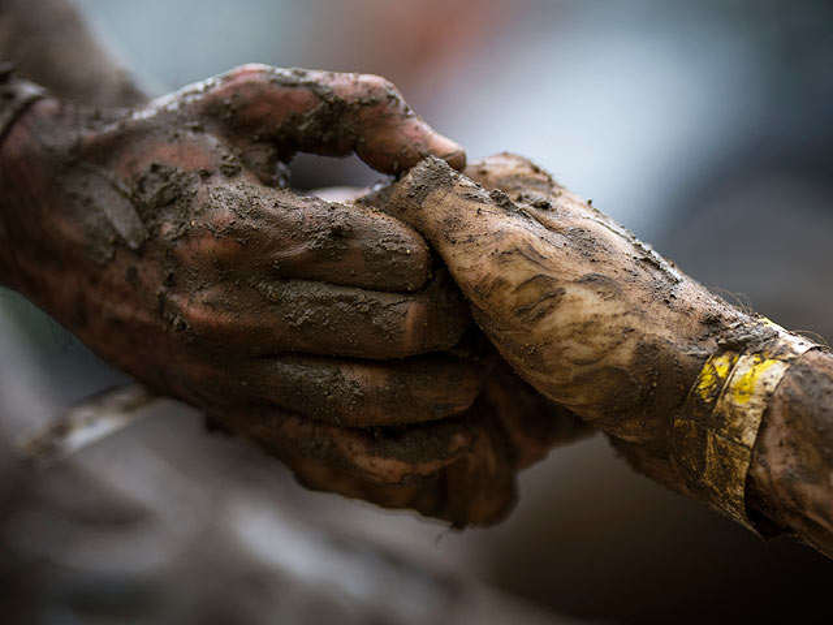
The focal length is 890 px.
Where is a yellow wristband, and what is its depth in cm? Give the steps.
Location: (730, 419)
Edges: (699, 498), (769, 323)
Size in pixels = sqrt((769 - 699)^2 + (498 - 323)^2) = 188 px
Actual size: about 6.0 cm
Distance from the camera = focal length * actual size / size in pixels = 890 * 6.0 / 188 = 28.4 cm
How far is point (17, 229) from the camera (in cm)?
39.6
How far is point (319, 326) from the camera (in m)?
0.315
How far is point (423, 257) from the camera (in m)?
0.313
